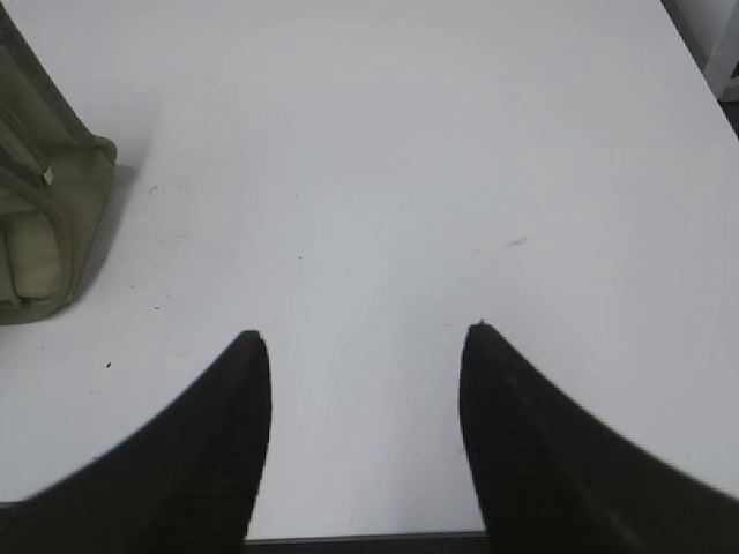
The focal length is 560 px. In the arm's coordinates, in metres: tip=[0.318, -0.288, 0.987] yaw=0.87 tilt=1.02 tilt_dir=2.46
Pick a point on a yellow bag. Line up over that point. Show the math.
Yellow bag: at (46, 221)
Going straight down, the gripper lands at: (370, 534)
Offset right in the picture ~ -0.217 m
Offset up in the picture ~ 0.194 m
Picture right, in the arm's axes = (cos(yaw), sin(yaw)) = (cos(0.87), sin(0.87)) = (0.645, 0.764)
Picture up, in the arm's axes = (-sin(yaw), cos(yaw)) = (-0.764, 0.645)
Move = offset right * picture right + offset up * picture up = -0.217 * (0.645, 0.764) + 0.194 * (-0.764, 0.645) = (-0.288, -0.041) m
Goal = tip + move = (0.318, -0.288) + (-0.288, -0.041) = (0.030, -0.329) m
Length of the move = sqrt((-0.288)**2 + (-0.041)**2) = 0.291 m
Lined up already (within 0.02 m)? 0.291 >= 0.02, so no
